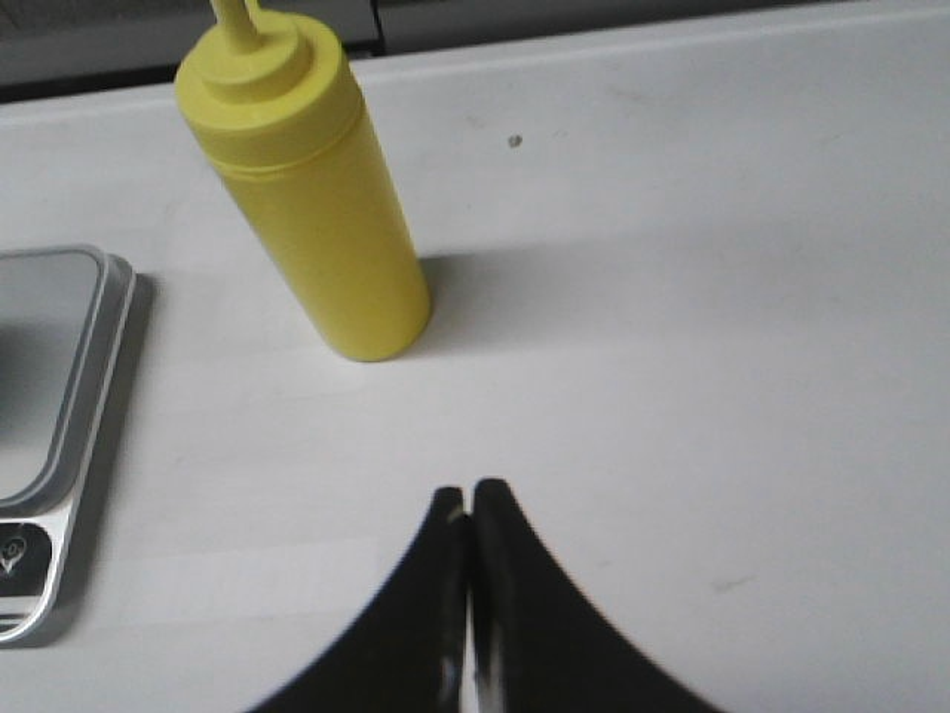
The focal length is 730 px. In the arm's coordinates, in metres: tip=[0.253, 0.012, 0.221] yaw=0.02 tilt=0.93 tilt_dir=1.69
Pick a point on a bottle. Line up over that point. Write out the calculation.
Bottle: pixel (272, 104)
Going straight down, the gripper lands at: (555, 697)
Offset right in the image ~ -0.073 m
Offset up in the image ~ 0.158 m
Image right, in the arm's axes = (cos(yaw), sin(yaw)) = (cos(0.02), sin(0.02)) = (1.000, 0.020)
Image up, in the arm's axes = (-sin(yaw), cos(yaw)) = (-0.020, 1.000)
Move = offset right * image right + offset up * image up = -0.073 * (1.000, 0.020) + 0.158 * (-0.020, 1.000) = (-0.076, 0.157) m
New position = tip + move = (0.253, 0.012) + (-0.076, 0.157) = (0.177, 0.169) m
Length of the move = sqrt((-0.076)**2 + 0.157**2) = 0.174 m
Lined up to begin with (within 0.02 m)? 0.174 >= 0.02, so no
